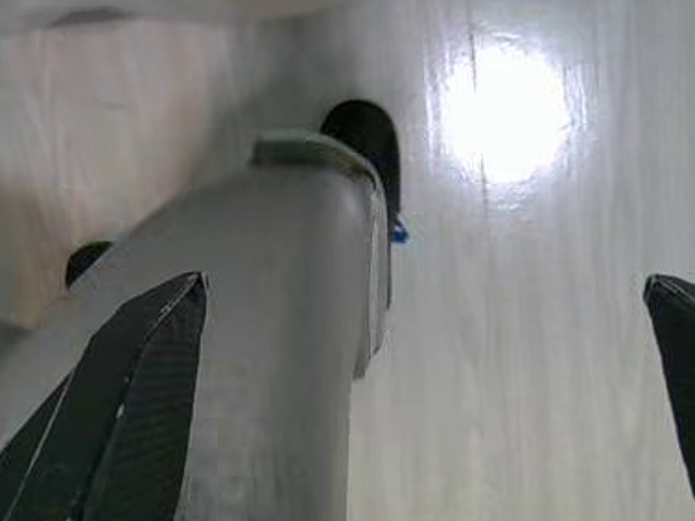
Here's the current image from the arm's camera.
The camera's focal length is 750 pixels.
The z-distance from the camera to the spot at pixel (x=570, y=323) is 0.636 m.
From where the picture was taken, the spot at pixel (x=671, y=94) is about 0.595 m away.
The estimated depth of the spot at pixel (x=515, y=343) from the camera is 0.647 m.
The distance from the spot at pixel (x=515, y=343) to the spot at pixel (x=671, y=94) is 0.241 m.
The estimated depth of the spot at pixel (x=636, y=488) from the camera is 0.650 m.
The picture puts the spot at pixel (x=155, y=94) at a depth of 0.616 m.
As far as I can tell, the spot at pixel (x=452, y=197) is 0.635 m from the camera.
